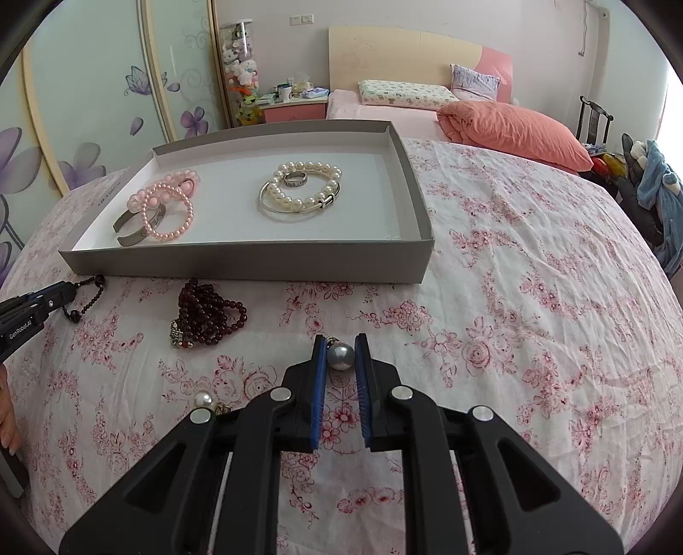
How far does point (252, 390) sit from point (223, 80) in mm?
2359

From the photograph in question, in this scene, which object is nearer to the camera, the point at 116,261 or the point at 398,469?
the point at 398,469

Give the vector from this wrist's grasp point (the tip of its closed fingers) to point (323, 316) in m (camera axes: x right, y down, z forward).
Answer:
(-0.011, -0.015, 0.013)

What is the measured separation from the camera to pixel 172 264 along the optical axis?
0.477ft

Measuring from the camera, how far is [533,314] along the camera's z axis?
0.135 meters

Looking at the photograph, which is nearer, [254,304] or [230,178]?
[254,304]

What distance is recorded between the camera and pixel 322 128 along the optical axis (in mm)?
269

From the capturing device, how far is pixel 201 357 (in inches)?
4.94

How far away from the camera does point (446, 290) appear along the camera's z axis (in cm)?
15.2

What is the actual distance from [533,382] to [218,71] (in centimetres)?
242.0

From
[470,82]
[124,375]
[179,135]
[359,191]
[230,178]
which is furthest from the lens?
[470,82]

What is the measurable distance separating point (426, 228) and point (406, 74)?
6.829 ft

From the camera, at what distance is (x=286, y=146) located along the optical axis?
279 mm

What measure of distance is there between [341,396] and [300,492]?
51 mm

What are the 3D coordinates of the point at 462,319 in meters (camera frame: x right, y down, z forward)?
(0.069, 0.024, 0.138)

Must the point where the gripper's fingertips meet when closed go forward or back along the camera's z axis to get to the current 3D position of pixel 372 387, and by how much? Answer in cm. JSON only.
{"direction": "back", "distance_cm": 4.7}

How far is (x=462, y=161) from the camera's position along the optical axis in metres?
0.270

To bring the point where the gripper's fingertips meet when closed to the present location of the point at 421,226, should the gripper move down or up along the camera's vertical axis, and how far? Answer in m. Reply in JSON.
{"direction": "up", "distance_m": 0.066}

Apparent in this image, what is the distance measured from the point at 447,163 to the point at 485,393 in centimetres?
24.8

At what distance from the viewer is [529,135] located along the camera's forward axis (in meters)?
0.754

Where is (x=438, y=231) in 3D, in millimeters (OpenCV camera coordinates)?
(73, -34, 187)

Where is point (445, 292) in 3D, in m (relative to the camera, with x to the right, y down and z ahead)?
(0.063, 0.009, 0.151)

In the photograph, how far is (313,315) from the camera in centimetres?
14.3

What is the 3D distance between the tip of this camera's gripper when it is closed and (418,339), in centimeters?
4.0

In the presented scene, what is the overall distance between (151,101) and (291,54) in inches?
44.81

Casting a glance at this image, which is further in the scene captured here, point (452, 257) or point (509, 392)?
point (452, 257)

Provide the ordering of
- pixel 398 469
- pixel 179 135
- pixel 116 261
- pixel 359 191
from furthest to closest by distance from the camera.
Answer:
1. pixel 179 135
2. pixel 359 191
3. pixel 116 261
4. pixel 398 469
